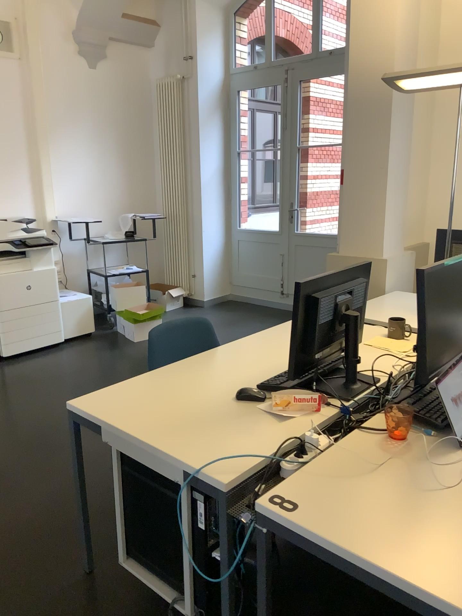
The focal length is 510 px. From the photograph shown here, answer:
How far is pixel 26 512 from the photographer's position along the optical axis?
2395mm

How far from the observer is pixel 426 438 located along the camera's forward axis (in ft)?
4.92

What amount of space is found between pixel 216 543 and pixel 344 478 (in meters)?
0.45

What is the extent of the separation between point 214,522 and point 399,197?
2.71m

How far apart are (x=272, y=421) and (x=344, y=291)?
55 centimetres

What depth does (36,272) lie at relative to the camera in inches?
178

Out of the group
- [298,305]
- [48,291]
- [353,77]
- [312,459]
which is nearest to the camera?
[312,459]

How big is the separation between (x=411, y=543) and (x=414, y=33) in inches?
128

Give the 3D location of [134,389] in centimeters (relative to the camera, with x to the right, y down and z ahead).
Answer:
(-36, 34, 196)

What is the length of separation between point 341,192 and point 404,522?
2877 mm

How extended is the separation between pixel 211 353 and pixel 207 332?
18cm

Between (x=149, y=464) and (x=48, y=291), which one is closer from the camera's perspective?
(x=149, y=464)

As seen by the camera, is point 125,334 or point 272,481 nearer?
point 272,481

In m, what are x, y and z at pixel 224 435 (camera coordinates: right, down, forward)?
(-0.02, 0.42, 1.62)

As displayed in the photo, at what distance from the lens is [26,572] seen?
6.70 feet

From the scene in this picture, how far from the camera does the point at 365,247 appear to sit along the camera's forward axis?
12.0ft

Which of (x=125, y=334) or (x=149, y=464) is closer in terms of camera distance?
(x=149, y=464)

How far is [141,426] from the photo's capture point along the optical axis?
1.69 metres

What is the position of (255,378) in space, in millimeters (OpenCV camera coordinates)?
(102, 312, 2092)

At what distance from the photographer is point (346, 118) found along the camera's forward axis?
357 centimetres

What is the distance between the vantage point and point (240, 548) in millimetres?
1348

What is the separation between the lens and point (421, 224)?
4.28 m

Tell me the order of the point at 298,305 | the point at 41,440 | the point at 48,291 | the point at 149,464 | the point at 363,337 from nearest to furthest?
the point at 149,464, the point at 298,305, the point at 363,337, the point at 41,440, the point at 48,291
